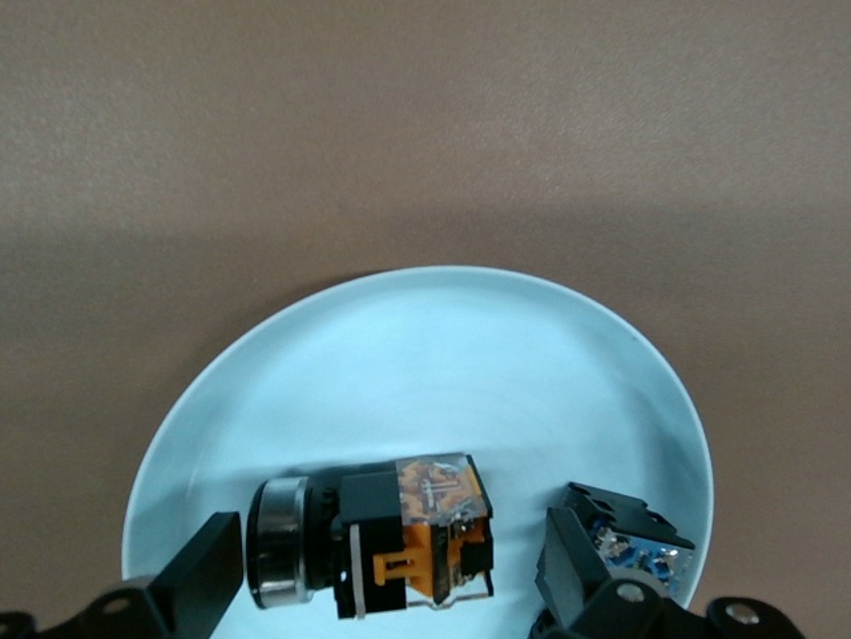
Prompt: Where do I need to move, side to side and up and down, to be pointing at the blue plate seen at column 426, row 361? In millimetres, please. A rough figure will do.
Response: Right: 9 millimetres / up: 51 millimetres

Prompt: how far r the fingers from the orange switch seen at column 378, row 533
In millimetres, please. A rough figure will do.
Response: 26 millimetres

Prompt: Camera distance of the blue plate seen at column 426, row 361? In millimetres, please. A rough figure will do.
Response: 163 millimetres

